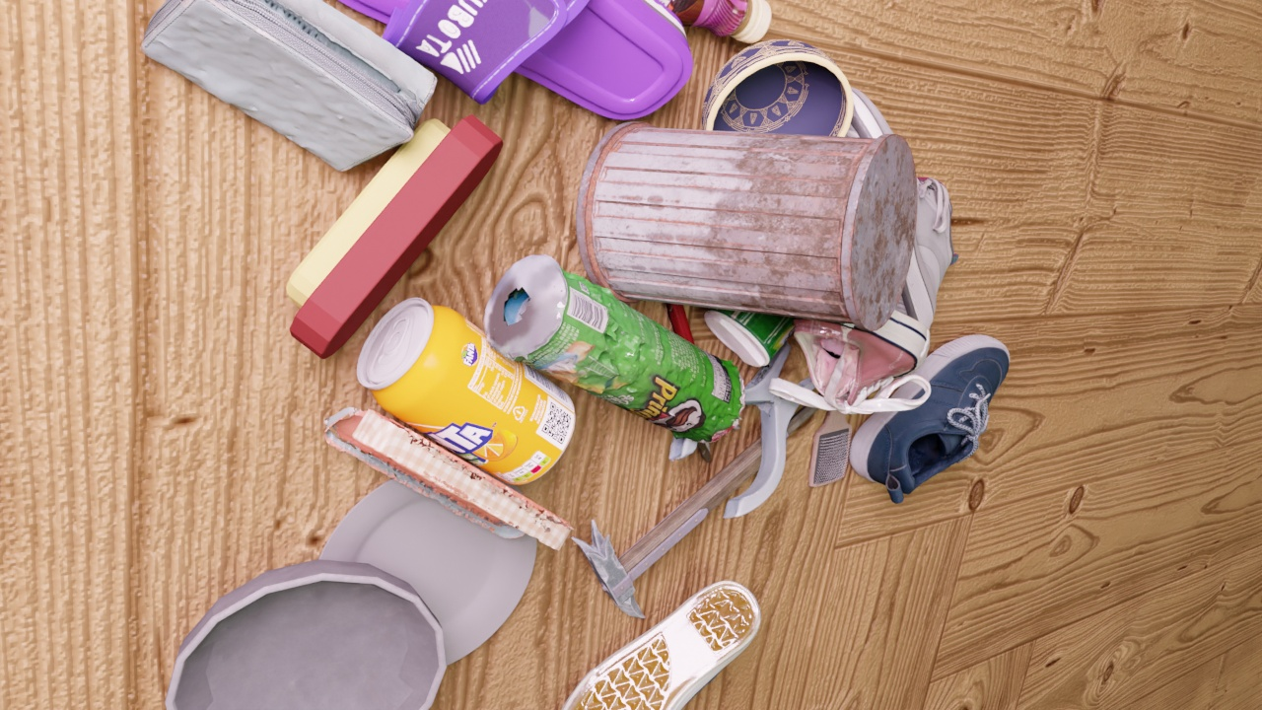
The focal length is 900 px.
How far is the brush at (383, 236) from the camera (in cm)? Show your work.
Edge pixels: (478, 119), (295, 338)
Real size parallel to the image plane ~ 17.5 cm
Size in pixels = sqrt((478 - 295)**2 + (338 - 119)**2) = 285 px
Depth = focal length * real size / size in pixels = 900 * 17.5 / 285 = 55.3 cm
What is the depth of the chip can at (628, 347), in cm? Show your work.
Edge pixels: (492, 290), (740, 415)
Real size parallel to the image plane ~ 20.0 cm
Size in pixels = sqrt((740 - 492)**2 + (415 - 290)**2) = 278 px
Depth = focal length * real size / size in pixels = 900 * 20.0 / 278 = 64.7 cm
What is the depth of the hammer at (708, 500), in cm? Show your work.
Edge pixels: (803, 408), (630, 616)
Real size parallel to the image plane ~ 24.8 cm
Size in pixels = sqrt((803 - 630)**2 + (616 - 408)**2) = 271 px
Depth = focal length * real size / size in pixels = 900 * 24.8 / 271 = 82.4 cm
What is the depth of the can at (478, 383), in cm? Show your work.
Edge pixels: (374, 326), (556, 461)
Real size parallel to the image plane ~ 15.5 cm
Size in pixels = sqrt((556 - 374)**2 + (461 - 326)**2) = 227 px
Depth = focal length * real size / size in pixels = 900 * 15.5 / 227 = 61.5 cm
